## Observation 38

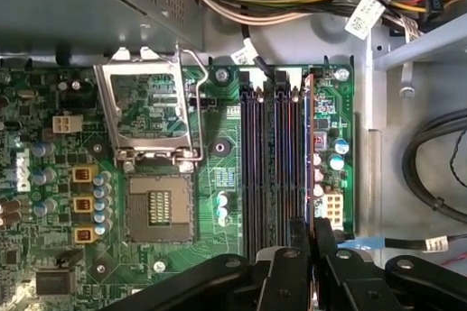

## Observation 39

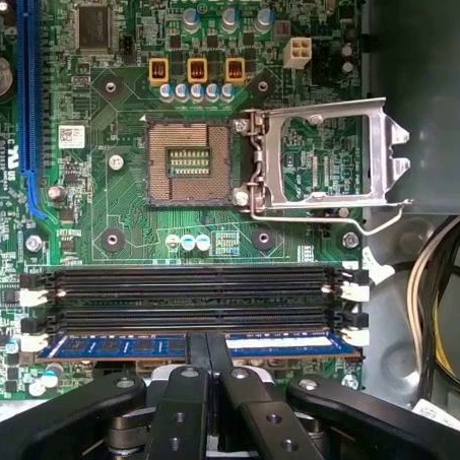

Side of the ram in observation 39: left.
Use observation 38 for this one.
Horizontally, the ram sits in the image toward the right.
